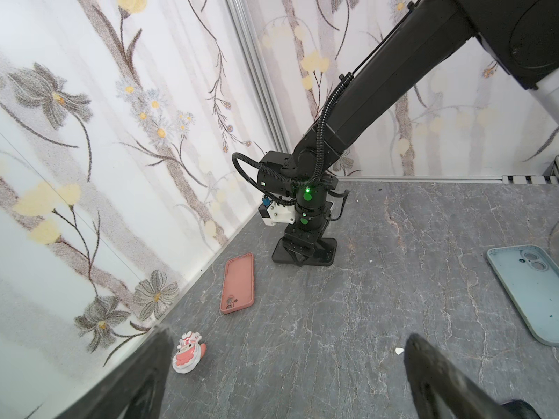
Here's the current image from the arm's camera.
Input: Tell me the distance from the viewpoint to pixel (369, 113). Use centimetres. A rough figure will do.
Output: I'd estimate 29cm.
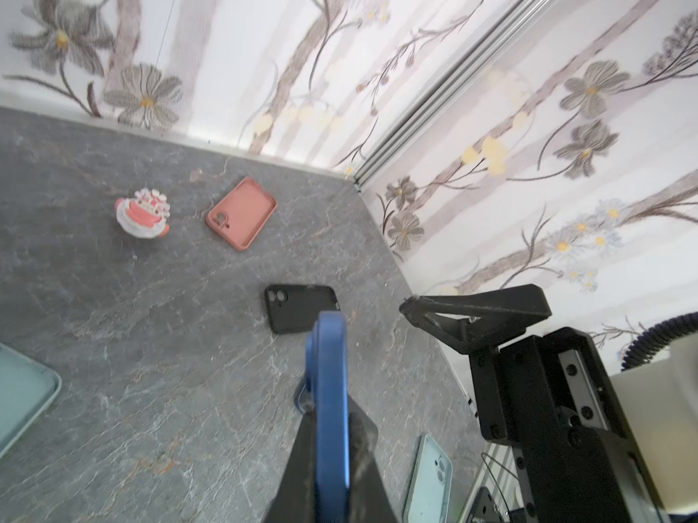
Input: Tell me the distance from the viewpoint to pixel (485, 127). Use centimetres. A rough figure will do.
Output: I'd estimate 73cm.
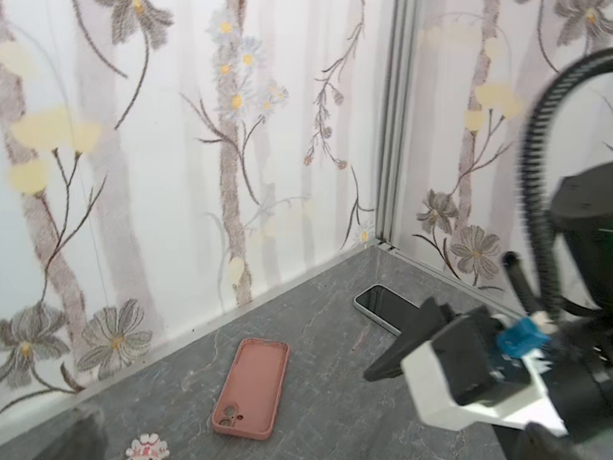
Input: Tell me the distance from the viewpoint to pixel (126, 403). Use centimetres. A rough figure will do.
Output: I'd estimate 54cm.
